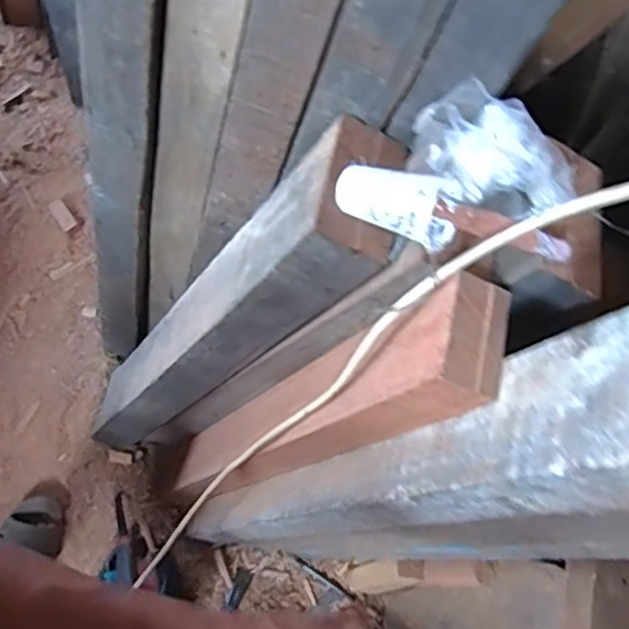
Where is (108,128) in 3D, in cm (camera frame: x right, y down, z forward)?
(-25.1, -22.6, 81.6)

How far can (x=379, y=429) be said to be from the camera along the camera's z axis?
66.4 cm

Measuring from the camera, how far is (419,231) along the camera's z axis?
55.6cm

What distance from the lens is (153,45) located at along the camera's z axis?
685 mm

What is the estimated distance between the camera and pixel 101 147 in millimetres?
856

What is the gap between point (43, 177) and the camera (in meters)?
1.640

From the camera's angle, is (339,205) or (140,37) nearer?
(339,205)

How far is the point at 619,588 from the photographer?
0.839 meters

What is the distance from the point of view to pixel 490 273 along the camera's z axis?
2.071 feet

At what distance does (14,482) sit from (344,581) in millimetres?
696

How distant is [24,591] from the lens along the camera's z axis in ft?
1.449

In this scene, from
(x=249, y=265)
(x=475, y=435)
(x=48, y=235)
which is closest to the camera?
(x=475, y=435)

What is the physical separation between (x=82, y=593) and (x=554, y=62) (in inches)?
29.98

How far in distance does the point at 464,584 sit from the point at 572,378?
741 millimetres

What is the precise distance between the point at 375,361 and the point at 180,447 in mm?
767

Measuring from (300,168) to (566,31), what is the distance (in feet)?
1.160

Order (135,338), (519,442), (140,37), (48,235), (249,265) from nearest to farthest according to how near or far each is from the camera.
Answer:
(519,442)
(140,37)
(249,265)
(135,338)
(48,235)

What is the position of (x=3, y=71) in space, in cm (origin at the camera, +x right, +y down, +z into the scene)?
(-79.7, -62.1, 172.3)

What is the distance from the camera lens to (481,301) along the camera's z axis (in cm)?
57.5

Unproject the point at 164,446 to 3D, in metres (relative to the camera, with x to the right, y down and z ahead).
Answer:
(-0.301, 0.266, 1.351)

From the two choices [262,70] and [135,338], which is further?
[135,338]

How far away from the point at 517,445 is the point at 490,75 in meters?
0.314
